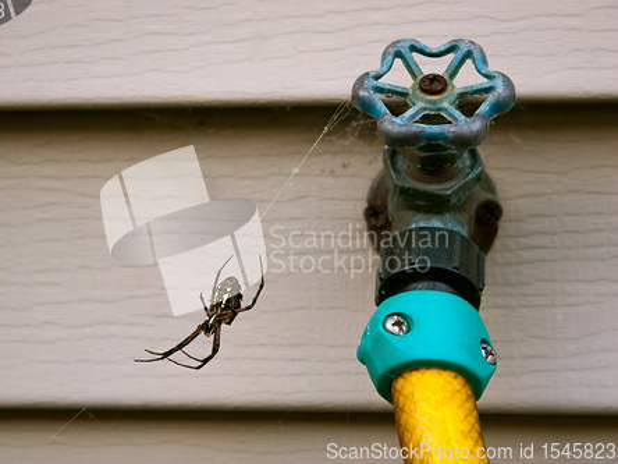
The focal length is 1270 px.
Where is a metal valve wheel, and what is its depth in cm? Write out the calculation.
Position in the image: (433, 96)
Edges: (352, 98), (514, 96)
Size in the image = sqrt((514 - 352)**2 + (98 - 96)**2) = 162 px
True size ~ 5.0 cm
Distance = focal length * true size / size in the image = 1270 * 5.0 / 162 = 39.2 cm
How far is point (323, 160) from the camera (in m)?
0.49
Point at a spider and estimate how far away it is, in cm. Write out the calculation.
Position in the image: (215, 318)
Edges: (173, 362), (262, 258)
Size in the image = sqrt((262 - 173)**2 + (362 - 258)**2) = 137 px
True size ~ 5.1 cm
Distance = focal length * true size / size in the image = 1270 * 5.1 / 137 = 47.3 cm
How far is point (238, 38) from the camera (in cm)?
48.6
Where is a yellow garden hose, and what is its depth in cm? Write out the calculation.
Position in the image: (436, 417)
Edges: (407, 371), (465, 461)
Size in the image = sqrt((465 - 407)**2 + (461 - 371)**2) = 107 px
True size ~ 3.1 cm
Distance = focal length * true size / size in the image = 1270 * 3.1 / 107 = 36.8 cm
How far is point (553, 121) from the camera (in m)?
0.48
